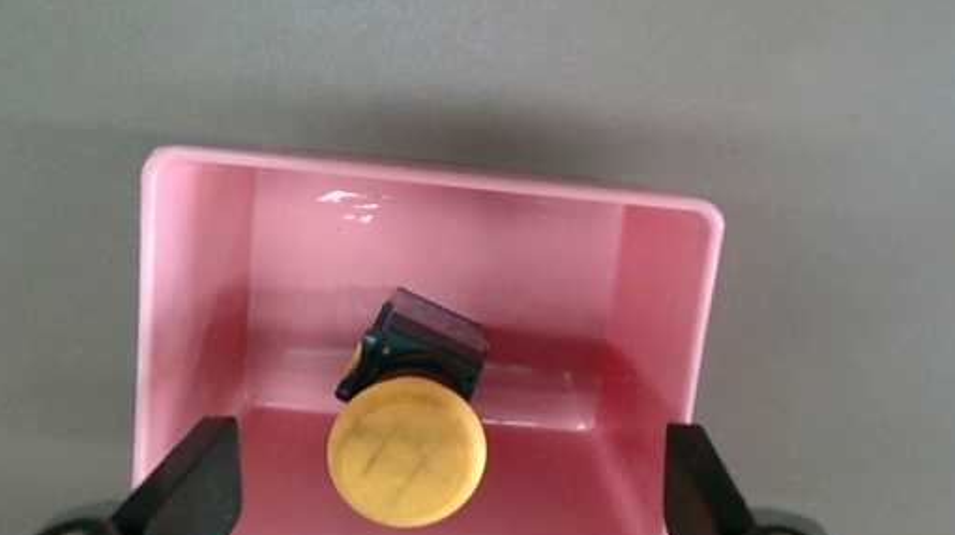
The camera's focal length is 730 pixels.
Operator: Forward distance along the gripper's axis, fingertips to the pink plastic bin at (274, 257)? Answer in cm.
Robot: 8.9 centimeters.
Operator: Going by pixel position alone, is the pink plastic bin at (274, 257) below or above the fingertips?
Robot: Above.
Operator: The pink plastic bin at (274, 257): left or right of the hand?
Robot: Left.
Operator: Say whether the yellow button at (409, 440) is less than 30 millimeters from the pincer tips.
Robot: Yes.
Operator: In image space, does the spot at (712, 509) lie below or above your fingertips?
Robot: Below.
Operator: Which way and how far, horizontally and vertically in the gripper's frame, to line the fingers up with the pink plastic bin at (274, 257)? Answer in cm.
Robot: 6.8 centimeters to the left and 2.2 centimeters up.
